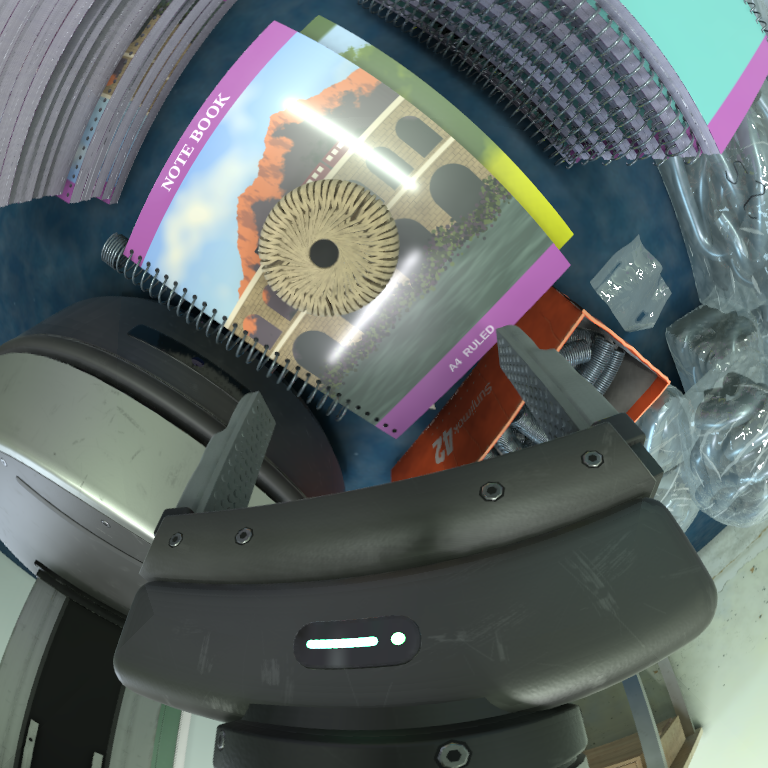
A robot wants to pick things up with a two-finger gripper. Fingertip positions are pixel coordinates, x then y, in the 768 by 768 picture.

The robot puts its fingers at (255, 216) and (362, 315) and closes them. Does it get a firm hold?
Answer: Yes

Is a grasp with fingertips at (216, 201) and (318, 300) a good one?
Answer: No

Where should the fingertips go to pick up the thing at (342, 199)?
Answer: [[270, 195], [391, 293]]

